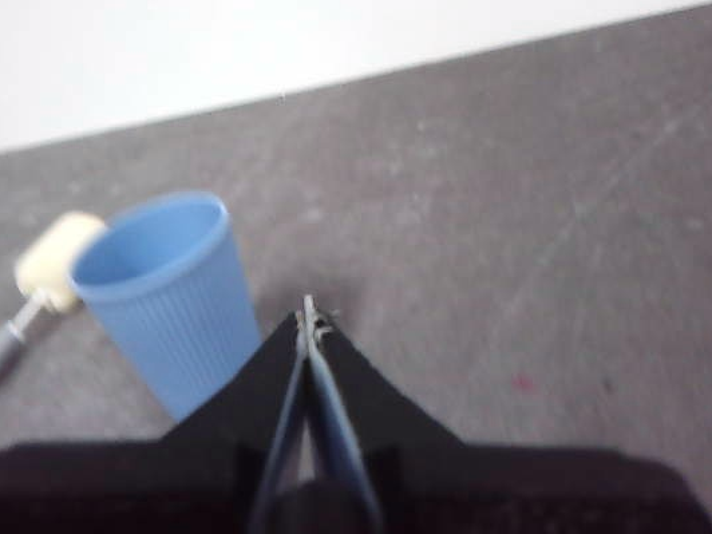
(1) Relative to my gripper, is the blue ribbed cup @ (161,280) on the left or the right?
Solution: Left, no doubt.
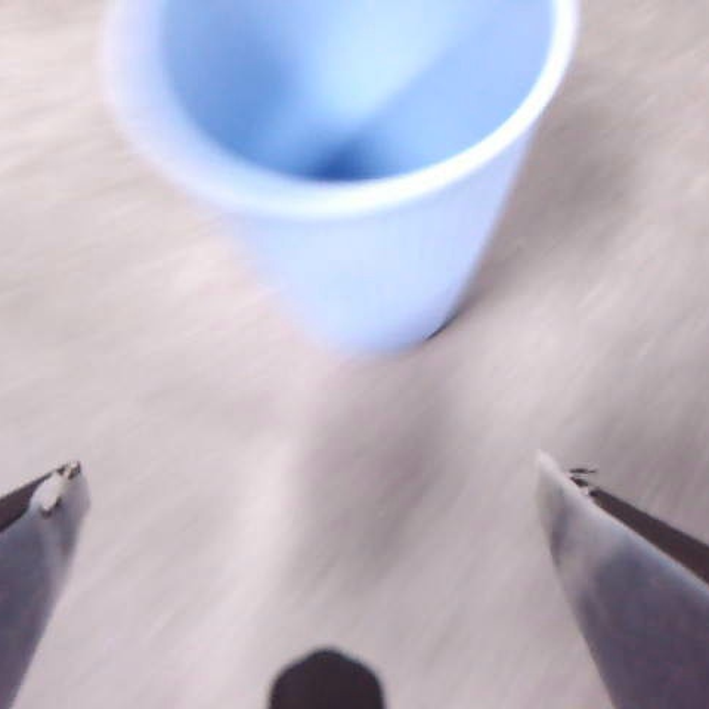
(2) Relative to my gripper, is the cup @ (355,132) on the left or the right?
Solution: Right, no doubt.
